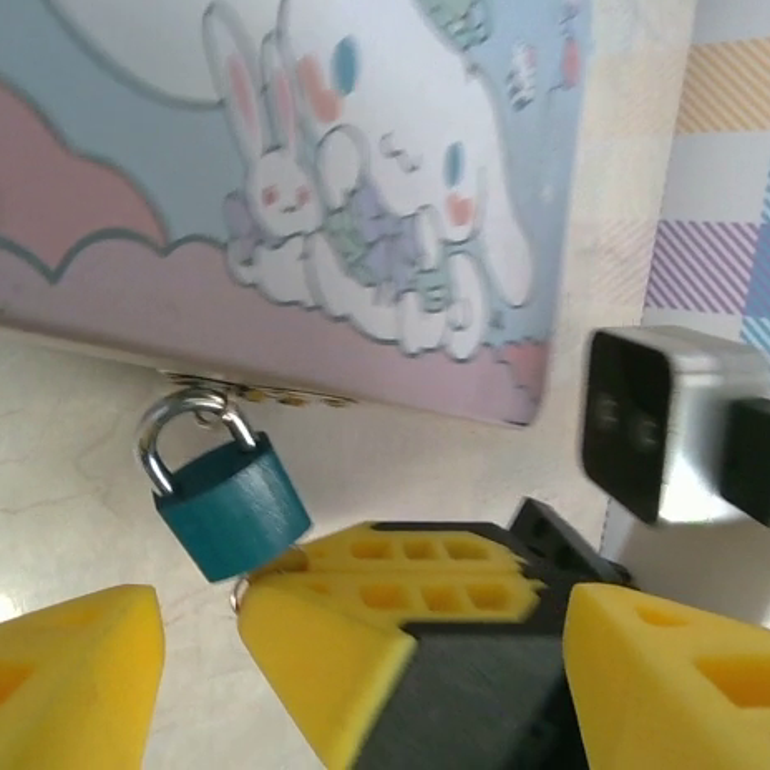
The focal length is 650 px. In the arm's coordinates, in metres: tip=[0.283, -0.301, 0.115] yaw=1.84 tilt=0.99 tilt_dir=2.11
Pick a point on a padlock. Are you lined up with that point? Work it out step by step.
Padlock: pixel (228, 501)
Where the gripper would land if lowered vertically: (5, 478)
Error right in the picture ≈ 0.011 m
Error up in the picture ≈ 0.005 m, after correcting for the viewing angle (in raw pixels, the point is below the landing spot)
Picture right, in the arm's axes = (cos(yaw), sin(yaw)) = (cos(1.84), sin(1.84)) = (-0.266, 0.964)
Picture up, in the arm's axes = (-sin(yaw), cos(yaw)) = (-0.964, -0.266)
Move = error right · picture right + error up · picture up = 0.011 · (-0.266, 0.964) + 0.005 · (-0.964, -0.266) = (-0.008, 0.009) m
Target = tip + move = (0.283, -0.301) + (-0.008, 0.009) = (0.275, -0.292) m
Distance to move = √((-0.008)² + 0.009²) = 0.012 m
Lined up (within 0.02 m)? 0.012 < 0.02, so yes
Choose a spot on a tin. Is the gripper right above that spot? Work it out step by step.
Tin: pixel (254, 173)
Where the gripper would land if lowered vertically: (5, 478)
Error right in the picture ≈ 0.004 m
Error up in the picture ≈ 0.062 m
Picture right, in the arm's axes = (cos(yaw), sin(yaw)) = (cos(1.84), sin(1.84)) = (-0.266, 0.964)
Picture up, in the arm's axes = (-sin(yaw), cos(yaw)) = (-0.964, -0.266)
Move = error right · picture right + error up · picture up = 0.004 · (-0.266, 0.964) + 0.062 · (-0.964, -0.266) = (-0.061, -0.013) m
Target = tip + move = (0.283, -0.301) + (-0.061, -0.013) = (0.222, -0.314) m
Distance to move = √((-0.061)² + (-0.013)²) = 0.062 m
Lined up (within 0.02 m)? 0.062 ≥ 0.02, so no
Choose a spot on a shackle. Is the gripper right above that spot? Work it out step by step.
Shackle: pixel (181, 433)
Where the gripper would land if lowered vertically: (5, 478)
Error right in the picture ≈ 0.049 m
Error up in the picture ≈ -0.003 m
Picture right, in the arm's axes = (cos(yaw), sin(yaw)) = (cos(1.84), sin(1.84)) = (-0.266, 0.964)
Picture up, in the arm's axes = (-sin(yaw), cos(yaw)) = (-0.964, -0.266)
Move = error right · picture right + error up · picture up = 0.049 · (-0.266, 0.964) + (-0.003) · (-0.964, -0.266) = (-0.010, 0.048) m
Target = tip + move = (0.283, -0.301) + (-0.010, 0.048) = (0.273, -0.253) m
Distance to move = √((-0.010)² + 0.048²) = 0.049 m
Lined up (within 0.02 m)? 0.049 ≥ 0.02, so no
